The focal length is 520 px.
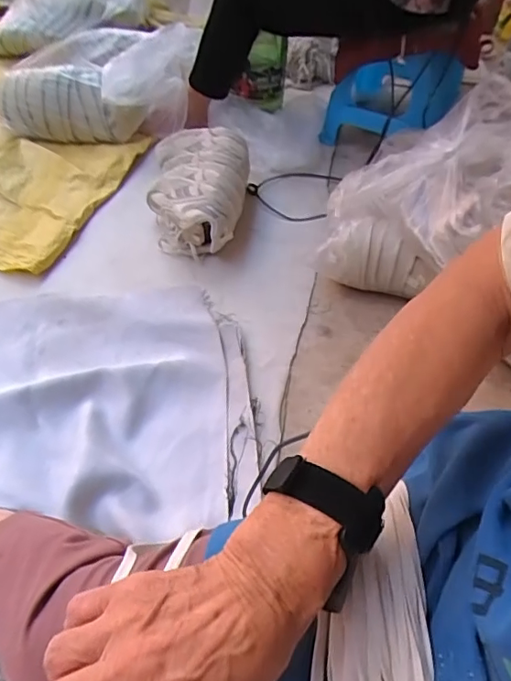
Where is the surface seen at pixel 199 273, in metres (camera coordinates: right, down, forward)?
(-0.117, -0.140, 1.075)

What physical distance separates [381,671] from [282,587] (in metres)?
0.100

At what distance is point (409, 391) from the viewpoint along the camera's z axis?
275mm

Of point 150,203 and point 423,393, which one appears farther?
point 150,203

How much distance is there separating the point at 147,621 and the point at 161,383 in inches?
24.75

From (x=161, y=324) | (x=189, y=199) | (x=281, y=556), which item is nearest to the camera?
(x=281, y=556)

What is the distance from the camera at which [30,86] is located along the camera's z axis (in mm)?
1326

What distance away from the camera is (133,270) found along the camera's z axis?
1081 millimetres

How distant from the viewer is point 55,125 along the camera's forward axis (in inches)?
53.29

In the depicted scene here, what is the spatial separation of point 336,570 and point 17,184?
121.1 cm

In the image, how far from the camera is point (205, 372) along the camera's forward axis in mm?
879

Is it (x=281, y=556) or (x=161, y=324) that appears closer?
(x=281, y=556)

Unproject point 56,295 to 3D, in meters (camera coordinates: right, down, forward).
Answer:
(-0.383, -0.087, 0.990)

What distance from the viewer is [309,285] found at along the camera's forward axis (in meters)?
1.105

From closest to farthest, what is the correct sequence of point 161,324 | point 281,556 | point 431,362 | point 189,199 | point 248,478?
1. point 281,556
2. point 431,362
3. point 248,478
4. point 161,324
5. point 189,199

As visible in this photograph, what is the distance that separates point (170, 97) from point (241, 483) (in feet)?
3.404

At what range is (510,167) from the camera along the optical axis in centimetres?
88.1

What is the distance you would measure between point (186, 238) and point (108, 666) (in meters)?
0.927

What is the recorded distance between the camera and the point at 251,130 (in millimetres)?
1366

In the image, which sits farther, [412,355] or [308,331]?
[308,331]

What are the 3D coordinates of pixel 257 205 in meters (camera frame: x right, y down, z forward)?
(0.005, -0.320, 1.219)

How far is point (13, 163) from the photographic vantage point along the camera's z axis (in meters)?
1.295

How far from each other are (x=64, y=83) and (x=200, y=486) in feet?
3.630
